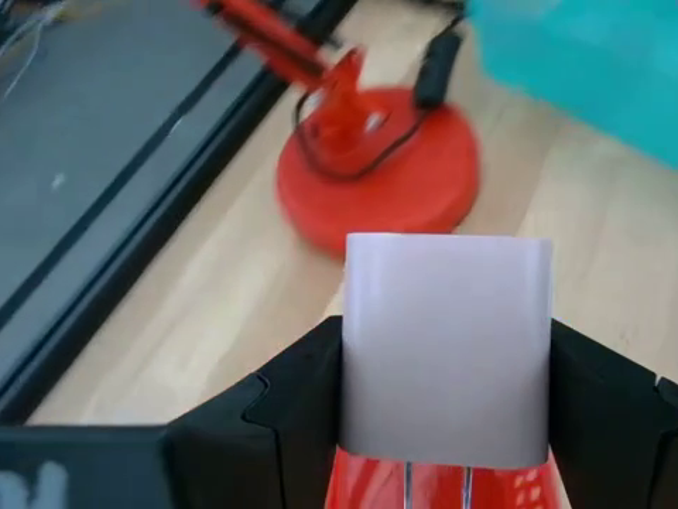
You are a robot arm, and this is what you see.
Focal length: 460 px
How wide is the pale pink cube at column 448, row 347 where the fingers would close on it, in mm? Roughly is fine.
Answer:
38 mm
